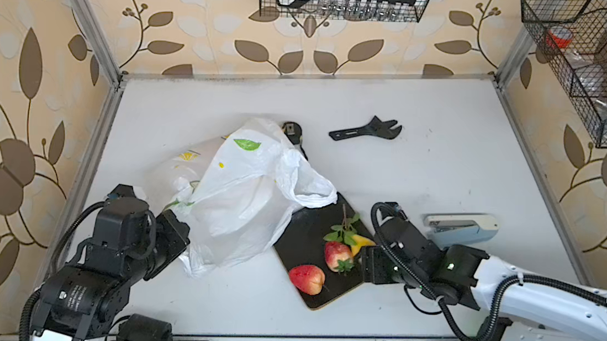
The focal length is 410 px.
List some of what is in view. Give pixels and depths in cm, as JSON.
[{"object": "green leafy sprig", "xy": [345, 232], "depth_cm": 85.8}, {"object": "black adjustable wrench", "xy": [388, 129], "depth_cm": 109.5}]
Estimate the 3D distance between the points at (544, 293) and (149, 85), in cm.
107.3
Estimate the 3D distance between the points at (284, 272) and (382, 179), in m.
0.386
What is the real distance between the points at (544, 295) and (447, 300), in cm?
12.7
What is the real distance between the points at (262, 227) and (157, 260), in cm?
33.3
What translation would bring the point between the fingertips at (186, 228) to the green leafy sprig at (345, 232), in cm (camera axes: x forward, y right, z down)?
13.3, 30.3, 4.3
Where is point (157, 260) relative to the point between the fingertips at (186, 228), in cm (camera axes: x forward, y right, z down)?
-13.5, -1.1, 0.9
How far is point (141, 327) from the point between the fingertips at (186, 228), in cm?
17.0
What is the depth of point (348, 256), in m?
0.833
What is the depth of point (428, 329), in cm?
80.2
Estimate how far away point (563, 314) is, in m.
0.484
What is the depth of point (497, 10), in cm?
108.6
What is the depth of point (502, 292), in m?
0.534
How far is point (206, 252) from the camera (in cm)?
77.9
